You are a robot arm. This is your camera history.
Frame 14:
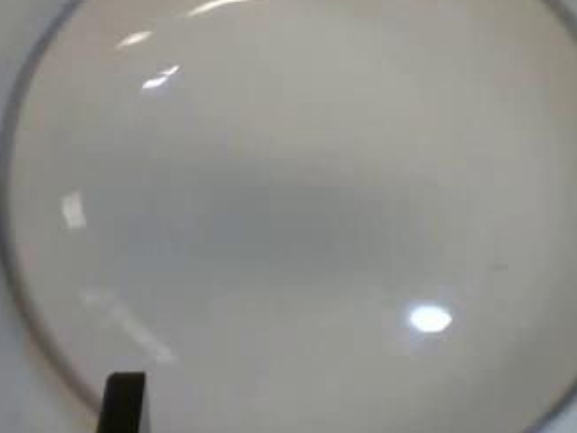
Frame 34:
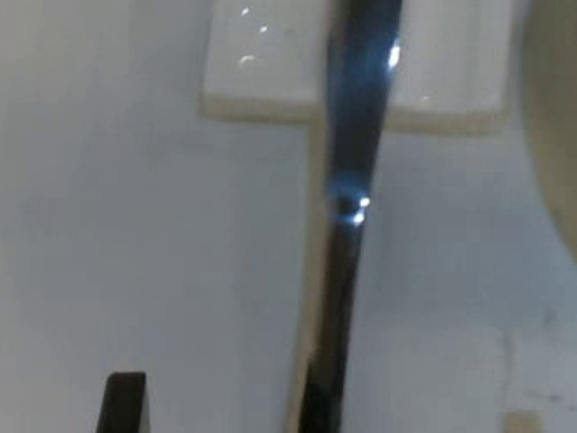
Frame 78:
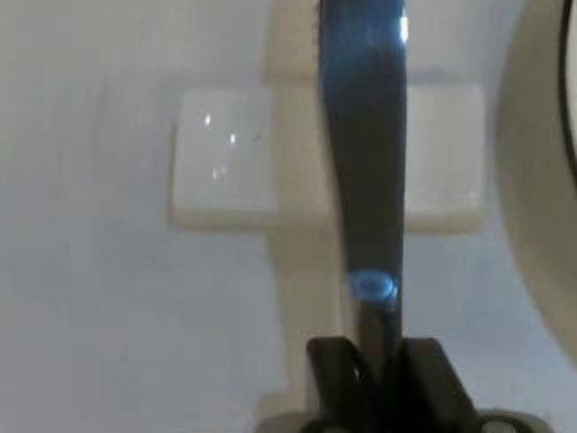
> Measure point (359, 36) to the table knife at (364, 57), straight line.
The distance is about 3 mm.
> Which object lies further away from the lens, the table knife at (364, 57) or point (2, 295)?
Point (2, 295) is deeper.
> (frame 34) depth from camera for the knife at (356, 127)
Around 261 mm.
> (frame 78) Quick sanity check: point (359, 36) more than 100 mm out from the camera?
yes
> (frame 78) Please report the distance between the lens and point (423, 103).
Somewhere near 254 mm.
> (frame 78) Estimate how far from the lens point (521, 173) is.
It's about 266 mm away.
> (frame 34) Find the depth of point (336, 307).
Depth: 265 mm.
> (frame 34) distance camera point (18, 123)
290 mm, roughly.
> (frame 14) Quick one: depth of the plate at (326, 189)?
341 mm.
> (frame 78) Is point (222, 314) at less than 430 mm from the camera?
yes
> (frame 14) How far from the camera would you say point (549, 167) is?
335 mm from the camera.
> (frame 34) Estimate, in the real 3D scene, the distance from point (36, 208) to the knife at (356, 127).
Roughly 90 mm.
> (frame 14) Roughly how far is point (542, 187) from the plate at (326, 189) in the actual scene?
Roughly 65 mm in a straight line.
